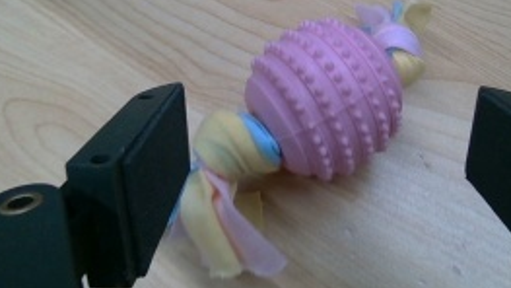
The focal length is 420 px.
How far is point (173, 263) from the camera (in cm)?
15.7
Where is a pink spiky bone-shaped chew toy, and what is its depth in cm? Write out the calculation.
Location: (335, 71)
Opposite edges: (250, 80), (355, 170)
Span in pixels = √((355 − 250)² + (170 − 80)²) = 138 px
True span ≈ 4.7 cm
Distance = focal length × true span ÷ span in pixels = 420 × 4.7 ÷ 138 = 14.3 cm
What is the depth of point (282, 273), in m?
0.155
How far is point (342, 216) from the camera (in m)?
0.165
